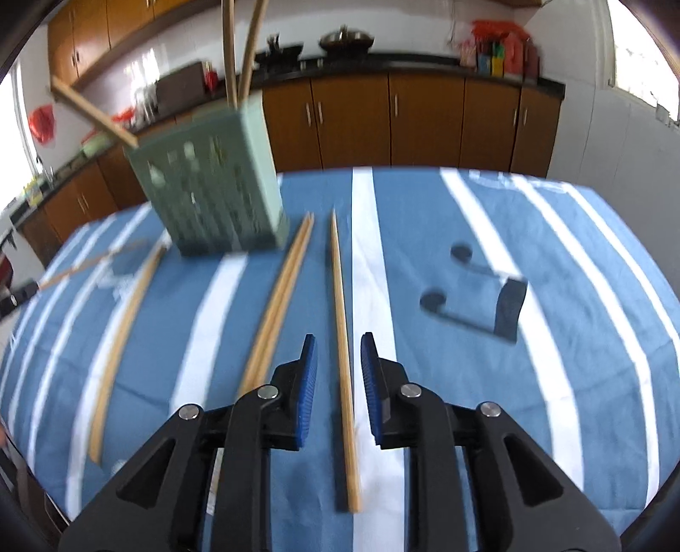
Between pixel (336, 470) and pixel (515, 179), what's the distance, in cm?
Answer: Approximately 45.2 centimetres.
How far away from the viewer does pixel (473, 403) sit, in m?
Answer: Estimated at 0.135 metres.
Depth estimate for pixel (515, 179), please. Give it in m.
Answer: It's roughly 0.339 metres from the lens.
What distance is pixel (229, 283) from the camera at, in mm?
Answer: 228 millimetres.
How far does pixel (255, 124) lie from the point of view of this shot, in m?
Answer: Somewhere near 0.175 metres.
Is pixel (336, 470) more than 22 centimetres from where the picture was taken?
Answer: no
